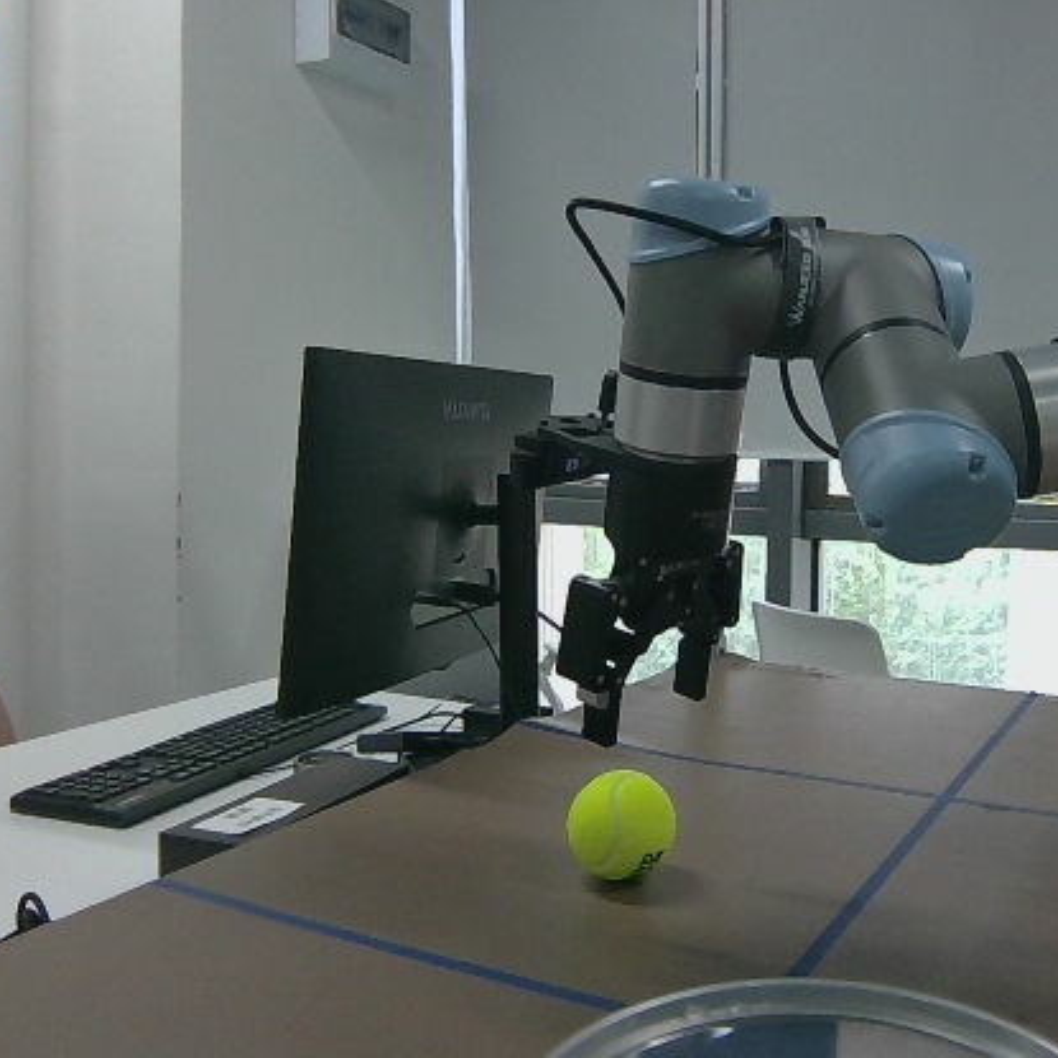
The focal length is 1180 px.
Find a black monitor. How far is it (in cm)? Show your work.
Pixel: (406, 439)
Edge pixels: (403, 681), (428, 363)
Size in the image = √((428 − 403)² + (681 − 363)²) = 319 px
True size ≈ 31.2 cm
Distance = focal length × true size / size in the image = 1180 × 31.2 / 319 = 115.4 cm
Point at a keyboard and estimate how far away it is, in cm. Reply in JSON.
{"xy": [184, 766], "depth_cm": 123.6}
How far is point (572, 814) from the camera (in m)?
0.741
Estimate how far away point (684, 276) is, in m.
0.621
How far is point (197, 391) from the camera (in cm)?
224.9
